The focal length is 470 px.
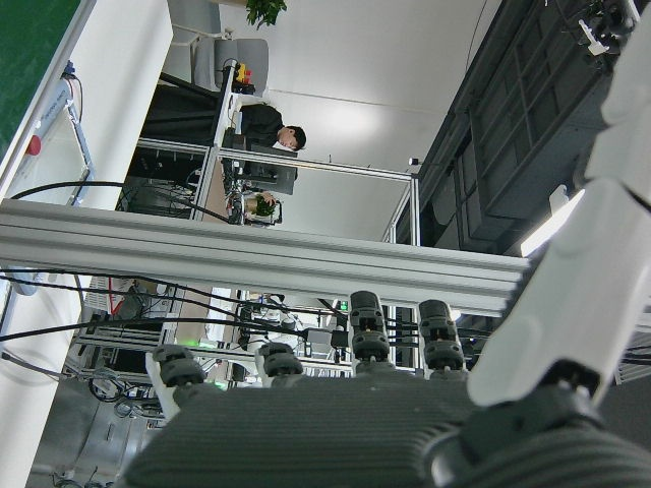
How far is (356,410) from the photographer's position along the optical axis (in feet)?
0.304

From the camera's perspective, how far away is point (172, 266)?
1.502 ft

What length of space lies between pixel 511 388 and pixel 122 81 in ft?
4.398

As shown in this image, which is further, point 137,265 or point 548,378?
point 137,265

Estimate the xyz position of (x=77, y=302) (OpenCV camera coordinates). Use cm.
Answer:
(-58.7, 13.0, 111.0)

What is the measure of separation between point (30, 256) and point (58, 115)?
400 mm

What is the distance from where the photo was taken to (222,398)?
9.5 centimetres

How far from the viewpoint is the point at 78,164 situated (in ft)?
2.780

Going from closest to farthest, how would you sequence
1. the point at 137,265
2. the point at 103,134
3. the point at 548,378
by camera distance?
the point at 548,378 < the point at 137,265 < the point at 103,134

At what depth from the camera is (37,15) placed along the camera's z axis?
346mm

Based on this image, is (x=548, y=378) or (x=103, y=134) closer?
(x=548, y=378)

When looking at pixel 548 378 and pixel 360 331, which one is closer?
pixel 548 378

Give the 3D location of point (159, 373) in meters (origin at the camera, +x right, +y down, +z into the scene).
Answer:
(-0.064, 0.048, 0.179)

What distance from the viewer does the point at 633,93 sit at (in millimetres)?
94

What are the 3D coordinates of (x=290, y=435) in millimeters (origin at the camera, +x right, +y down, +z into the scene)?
(-7, 34, 85)

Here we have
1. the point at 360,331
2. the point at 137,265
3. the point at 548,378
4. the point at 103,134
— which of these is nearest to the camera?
the point at 548,378

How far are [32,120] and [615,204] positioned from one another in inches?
15.72

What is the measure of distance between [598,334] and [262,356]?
0.172 metres

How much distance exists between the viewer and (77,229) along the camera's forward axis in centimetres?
45.7

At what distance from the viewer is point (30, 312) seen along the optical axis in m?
0.891

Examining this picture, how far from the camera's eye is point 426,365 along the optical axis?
21.7cm

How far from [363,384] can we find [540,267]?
0.043 meters

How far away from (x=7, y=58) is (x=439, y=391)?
0.360m
